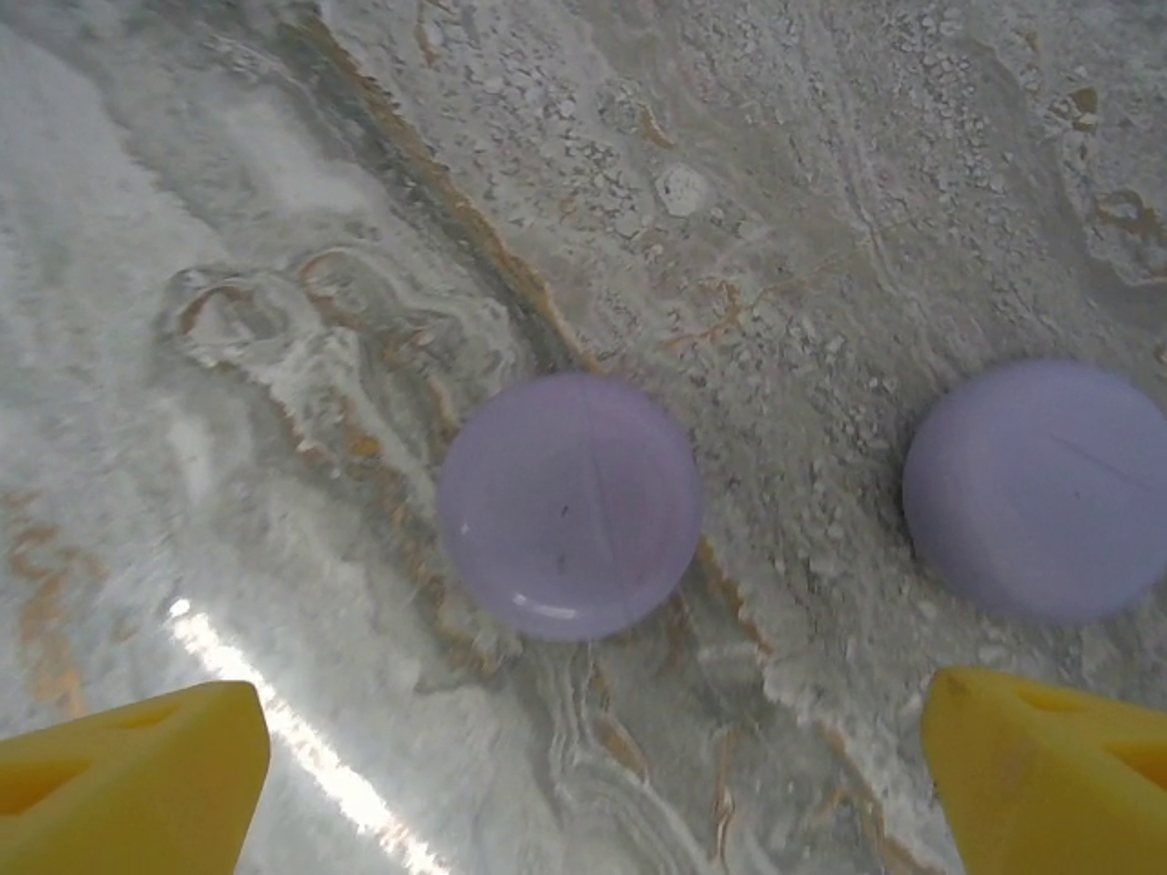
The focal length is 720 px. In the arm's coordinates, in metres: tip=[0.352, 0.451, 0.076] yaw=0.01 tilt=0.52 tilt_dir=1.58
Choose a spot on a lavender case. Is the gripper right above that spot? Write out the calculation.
Lavender case: at (569, 505)
Spot straight below the gripper: (594, 647)
Offset right in the image: about -0.004 m
Offset up in the image: about 0.025 m
Image right, in the arm's axes = (cos(yaw), sin(yaw)) = (cos(0.01), sin(0.01)) = (1.000, 0.010)
Image up, in the arm's axes = (-sin(yaw), cos(yaw)) = (-0.010, 1.000)
Move = offset right * image right + offset up * image up = -0.004 * (1.000, 0.010) + 0.025 * (-0.010, 1.000) = (-0.004, 0.025) m
Goal = tip + move = (0.352, 0.451) + (-0.004, 0.025) = (0.348, 0.476) m
Distance to move = sqrt((-0.004)^2 + 0.025^2) = 0.025 m
Lined up (within 0.02 m)? 0.025 >= 0.02, so no
